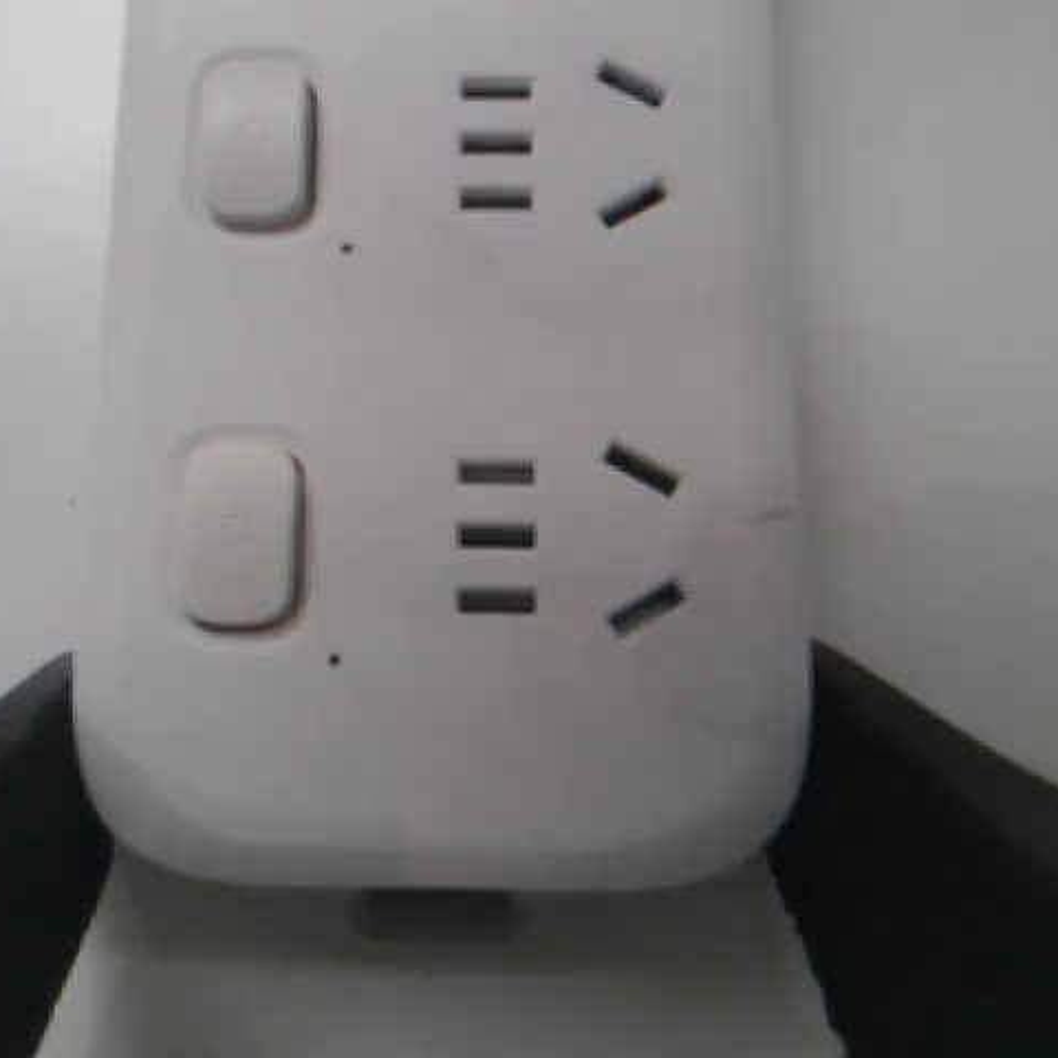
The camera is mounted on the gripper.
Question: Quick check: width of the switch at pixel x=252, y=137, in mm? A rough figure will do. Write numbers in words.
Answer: Thirteen millimetres.

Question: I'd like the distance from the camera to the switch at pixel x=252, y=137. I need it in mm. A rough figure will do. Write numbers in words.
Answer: One hundred eighteen millimetres.

